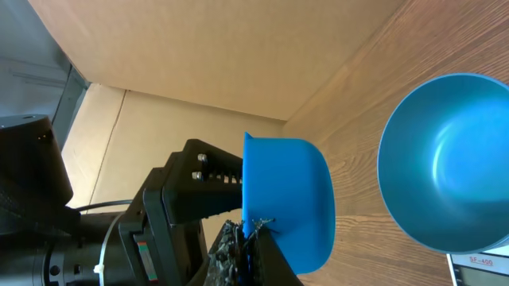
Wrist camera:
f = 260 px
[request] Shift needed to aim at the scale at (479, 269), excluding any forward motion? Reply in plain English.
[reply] Along its own axes, the gripper should go toward the scale by 24.0 centimetres to the right and 16.5 centimetres down.
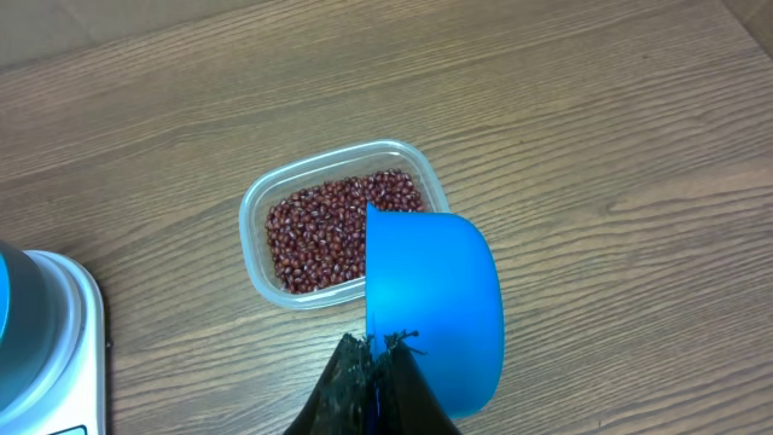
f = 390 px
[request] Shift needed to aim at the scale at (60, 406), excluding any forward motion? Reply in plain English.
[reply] Along its own axes, the gripper should go toward the scale by 25.5 centimetres to the left and 19.4 centimetres down.
